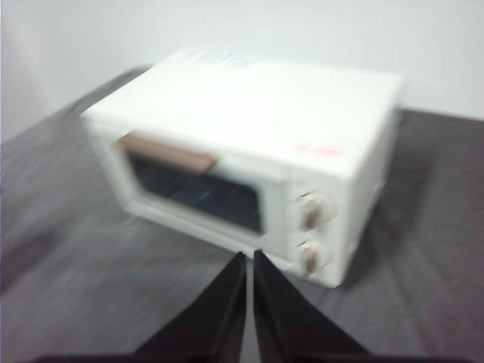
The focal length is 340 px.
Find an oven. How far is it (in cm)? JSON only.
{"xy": [249, 151], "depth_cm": 34.5}
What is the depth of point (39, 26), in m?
1.182
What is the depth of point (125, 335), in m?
0.426
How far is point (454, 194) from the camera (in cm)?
53.2
